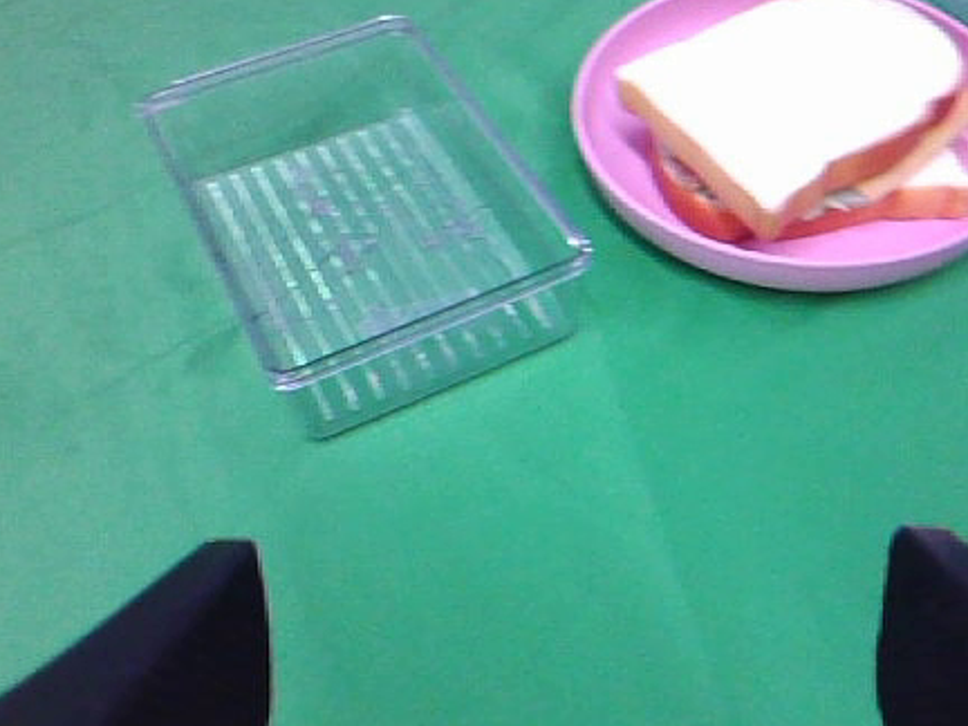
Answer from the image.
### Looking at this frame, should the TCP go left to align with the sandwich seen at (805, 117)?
no

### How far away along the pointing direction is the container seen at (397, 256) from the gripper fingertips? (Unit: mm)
The container seen at (397, 256) is 376 millimetres ahead.

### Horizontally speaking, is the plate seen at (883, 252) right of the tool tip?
yes

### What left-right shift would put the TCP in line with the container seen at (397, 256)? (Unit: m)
Roughly 0.072 metres to the left.

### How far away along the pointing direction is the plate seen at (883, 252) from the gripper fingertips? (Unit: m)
0.359 metres forward.

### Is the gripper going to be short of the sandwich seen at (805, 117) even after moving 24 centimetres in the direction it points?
yes

